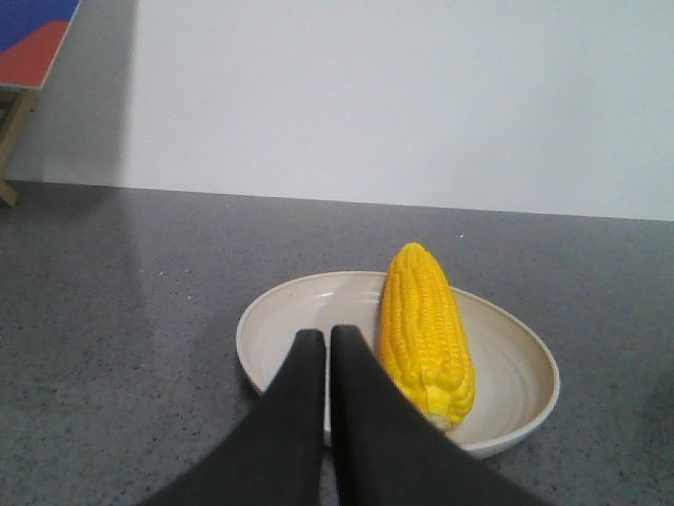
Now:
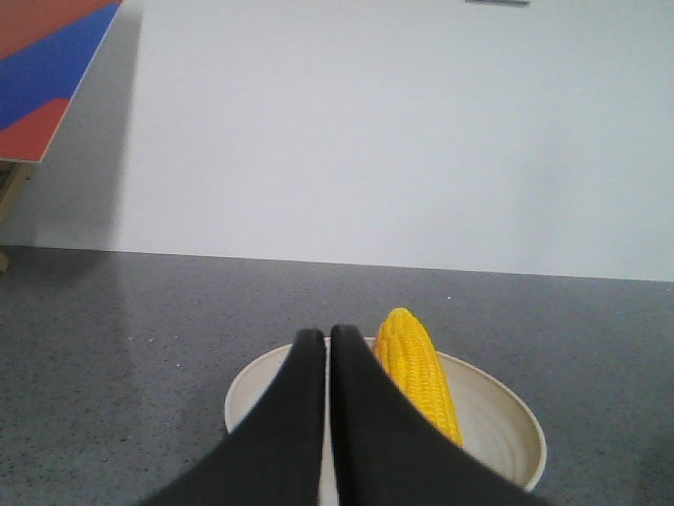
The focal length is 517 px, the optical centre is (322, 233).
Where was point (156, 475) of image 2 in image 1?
[169, 401]
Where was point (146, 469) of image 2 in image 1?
[160, 395]
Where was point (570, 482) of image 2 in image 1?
[582, 413]
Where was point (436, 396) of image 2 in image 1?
[450, 328]
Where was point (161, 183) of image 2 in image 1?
[167, 118]
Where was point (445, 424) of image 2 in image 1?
[458, 354]
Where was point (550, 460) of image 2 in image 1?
[562, 392]
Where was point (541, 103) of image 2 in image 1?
[567, 32]
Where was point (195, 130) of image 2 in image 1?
[201, 60]
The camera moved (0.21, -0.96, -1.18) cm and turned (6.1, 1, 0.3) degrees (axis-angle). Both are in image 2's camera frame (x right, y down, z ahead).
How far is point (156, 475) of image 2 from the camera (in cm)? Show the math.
Same point in image 1: (169, 401)
Lens distortion: small
Corrected for the turn = (169, 401) rotated by (-6.1, -1, -0.3) degrees = (154, 466)
Shift in y = 466 - 475 = -9 px, too small to triangulate
Estimated depth: about 30.1 cm
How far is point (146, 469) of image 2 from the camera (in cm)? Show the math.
Same point in image 1: (160, 395)
Lens distortion: small
Corrected for the turn = (160, 395) rotated by (-6.1, -1, -0.3) degrees = (144, 460)
Shift in y = 460 - 469 = -9 px, too small to triangulate
Estimated depth: about 30.5 cm
